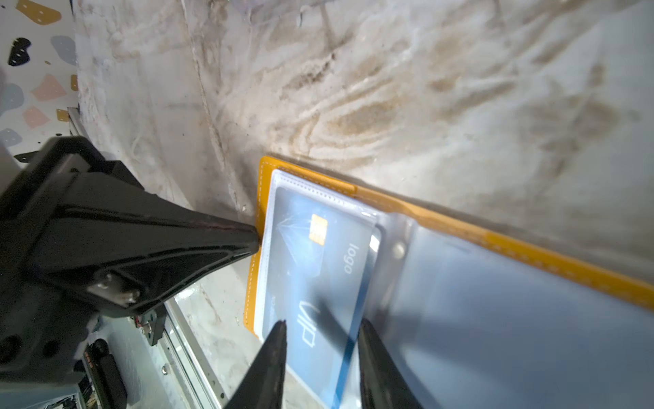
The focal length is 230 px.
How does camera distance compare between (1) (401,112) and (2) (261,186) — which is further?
(2) (261,186)

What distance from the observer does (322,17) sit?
0.09 metres

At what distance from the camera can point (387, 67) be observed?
79 mm

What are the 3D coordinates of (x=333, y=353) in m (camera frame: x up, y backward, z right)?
(-0.061, -0.098, 0.005)

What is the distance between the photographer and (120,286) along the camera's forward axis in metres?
0.11

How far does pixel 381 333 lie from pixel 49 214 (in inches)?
5.47

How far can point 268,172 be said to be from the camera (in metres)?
0.12

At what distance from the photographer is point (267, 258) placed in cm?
11.9

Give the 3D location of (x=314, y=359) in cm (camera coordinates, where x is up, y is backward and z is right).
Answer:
(-6.8, -10.5, -0.4)

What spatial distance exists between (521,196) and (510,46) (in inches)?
1.48

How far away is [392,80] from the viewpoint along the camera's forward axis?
7.9 cm

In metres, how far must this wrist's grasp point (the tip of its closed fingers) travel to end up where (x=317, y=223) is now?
0.04

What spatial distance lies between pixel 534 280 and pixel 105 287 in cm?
16.0

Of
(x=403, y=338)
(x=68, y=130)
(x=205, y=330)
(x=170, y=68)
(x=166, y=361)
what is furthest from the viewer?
(x=68, y=130)

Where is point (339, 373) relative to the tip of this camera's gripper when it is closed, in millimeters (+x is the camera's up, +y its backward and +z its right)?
(-19, -4, 9)

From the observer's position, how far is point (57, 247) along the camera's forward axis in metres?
0.09

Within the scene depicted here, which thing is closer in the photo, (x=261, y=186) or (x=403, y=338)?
(x=403, y=338)

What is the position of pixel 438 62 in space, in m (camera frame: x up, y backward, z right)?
(0.040, -0.070, 0.036)

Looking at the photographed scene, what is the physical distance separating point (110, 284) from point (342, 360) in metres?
0.11

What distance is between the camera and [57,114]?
15.78 inches

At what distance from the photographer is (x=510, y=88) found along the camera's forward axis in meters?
0.06

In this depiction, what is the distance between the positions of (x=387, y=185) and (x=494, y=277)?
4.1 centimetres

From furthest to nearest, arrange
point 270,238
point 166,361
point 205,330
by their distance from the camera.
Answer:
point 166,361, point 205,330, point 270,238

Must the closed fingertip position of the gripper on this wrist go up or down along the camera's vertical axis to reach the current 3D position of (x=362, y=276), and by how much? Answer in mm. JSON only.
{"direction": "up", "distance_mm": 24}

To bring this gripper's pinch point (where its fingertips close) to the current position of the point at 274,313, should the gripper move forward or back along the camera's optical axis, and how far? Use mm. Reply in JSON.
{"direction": "forward", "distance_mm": 26}

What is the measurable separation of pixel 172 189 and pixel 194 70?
96 millimetres
